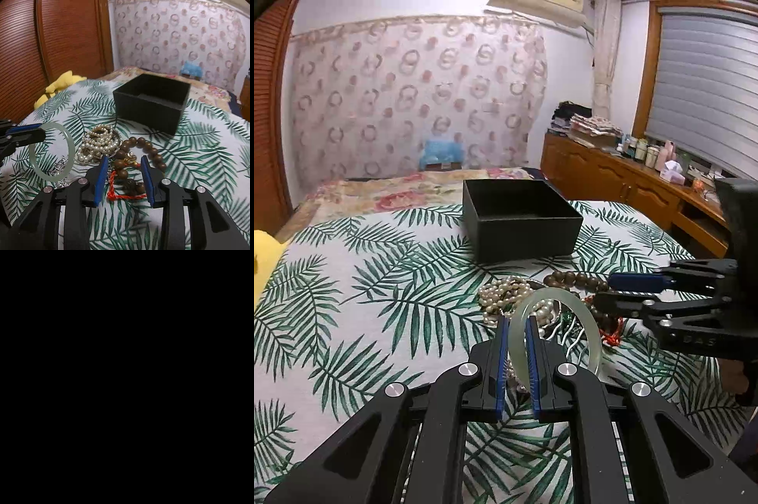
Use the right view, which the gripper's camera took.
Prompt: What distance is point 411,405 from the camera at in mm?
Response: 65 mm

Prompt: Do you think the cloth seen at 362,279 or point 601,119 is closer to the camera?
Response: the cloth seen at 362,279

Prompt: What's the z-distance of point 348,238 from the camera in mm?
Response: 290 mm

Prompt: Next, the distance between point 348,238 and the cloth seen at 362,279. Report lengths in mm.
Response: 101 mm

